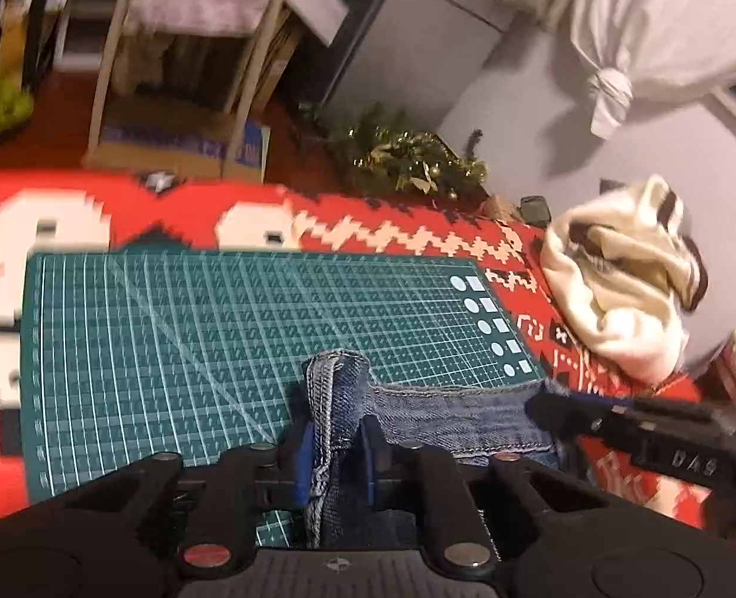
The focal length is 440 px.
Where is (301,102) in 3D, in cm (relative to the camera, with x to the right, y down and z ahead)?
(-21.7, -67.7, 139.4)

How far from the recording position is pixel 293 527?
0.479 ft

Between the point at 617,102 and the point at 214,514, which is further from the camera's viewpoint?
the point at 617,102

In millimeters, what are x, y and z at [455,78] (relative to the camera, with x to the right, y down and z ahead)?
(325, -797, 1431)

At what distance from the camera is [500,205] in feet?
4.409

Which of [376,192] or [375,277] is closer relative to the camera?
[375,277]

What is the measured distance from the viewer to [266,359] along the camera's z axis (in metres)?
0.192

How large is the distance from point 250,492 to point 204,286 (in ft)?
0.461

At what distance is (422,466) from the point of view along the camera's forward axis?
0.094 meters

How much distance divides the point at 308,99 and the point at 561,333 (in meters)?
1.301

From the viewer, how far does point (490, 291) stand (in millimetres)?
323

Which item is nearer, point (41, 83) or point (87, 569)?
point (87, 569)

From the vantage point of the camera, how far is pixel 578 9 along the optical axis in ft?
3.525

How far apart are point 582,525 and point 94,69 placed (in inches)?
64.89

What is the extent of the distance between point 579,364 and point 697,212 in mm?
1042

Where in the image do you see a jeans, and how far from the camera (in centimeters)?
[452,414], 21.0 centimeters

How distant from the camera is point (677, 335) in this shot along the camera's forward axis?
322mm

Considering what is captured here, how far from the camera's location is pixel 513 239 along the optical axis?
1.338 ft
